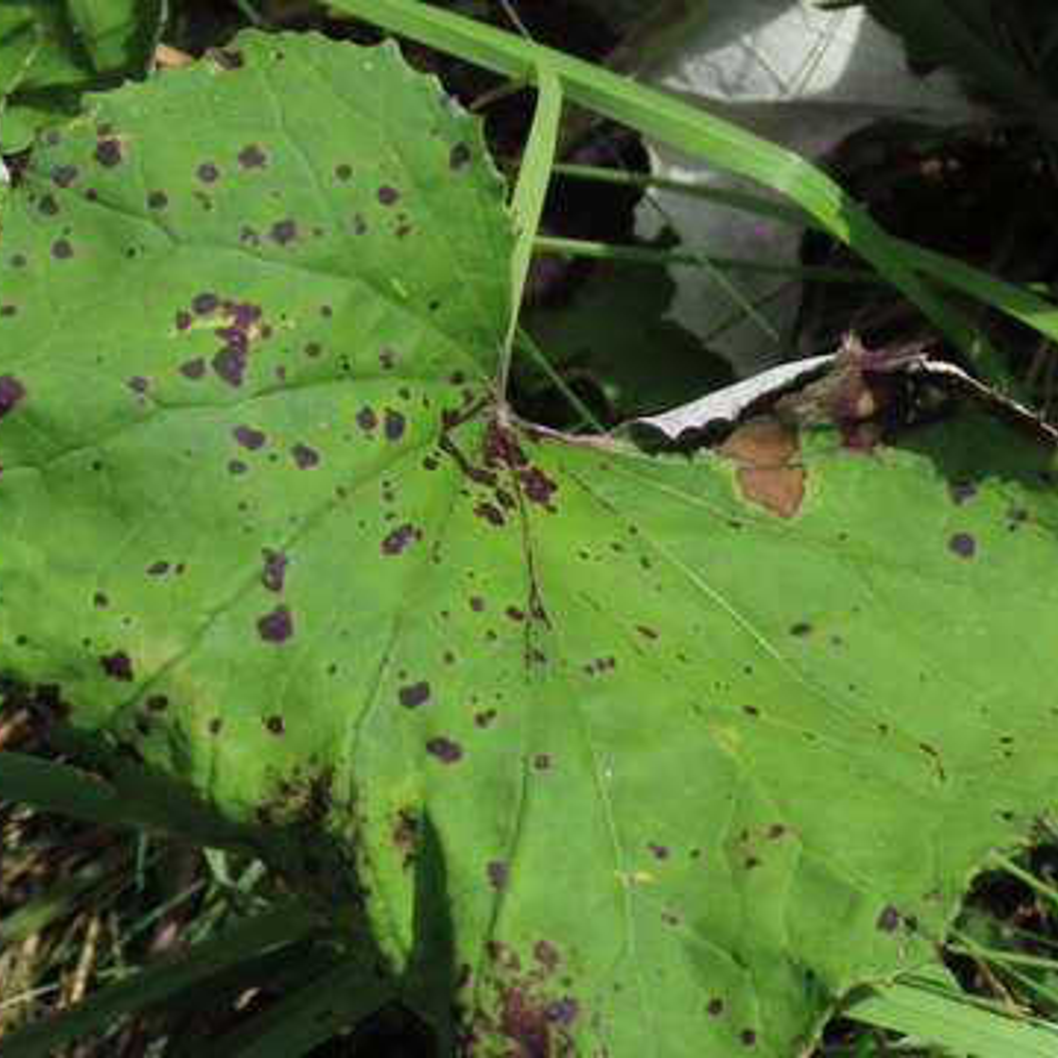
| the grass blade located at column 533, row 195 distance to camera | 27.9 centimetres |
| the grass blade located at column 533, row 195 aperture needed | 0.4 centimetres |
